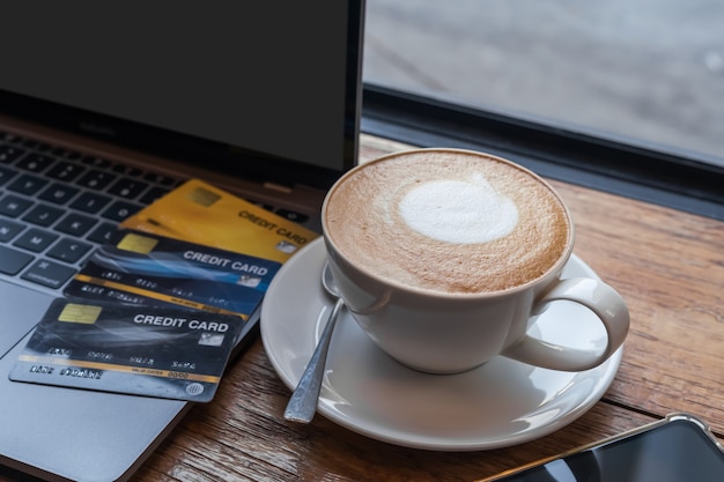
In this picture, how far from the camera is the white coffee cup at (459, 260) in cm? Roughly is fine.
Answer: 43 cm.
From the teaspoon at (316, 363), how far is the yellow credit card at (220, 223) in cm? Roughly is fine.
Answer: 11 cm.
Compare point (138, 382) with point (75, 22): which one is closer to the camera?
Answer: Point (138, 382).
Relative to the white saucer at (418, 394), how far back does the yellow credit card at (220, 223) sit in cm? Roughly is fine.
Answer: 9 cm.
Find the distance between the blue credit card at (172, 274) and the camera. Give it in cm. Roughly is fine.
Answer: 50 cm.
How far is the teaspoon at (316, 363) from me, looking through this camera in cm? Roughly is fine.
Answer: 45 cm.
